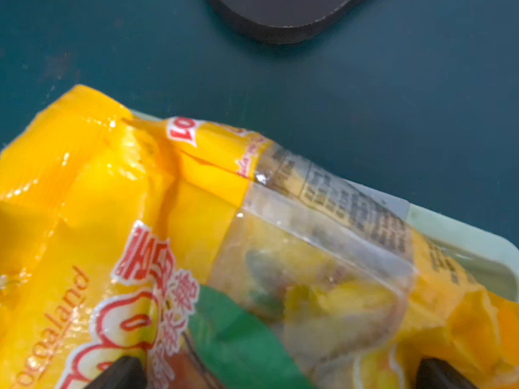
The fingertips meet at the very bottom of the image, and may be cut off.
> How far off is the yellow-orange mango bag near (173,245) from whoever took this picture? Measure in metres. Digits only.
0.09
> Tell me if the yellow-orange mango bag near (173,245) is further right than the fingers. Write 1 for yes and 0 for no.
0
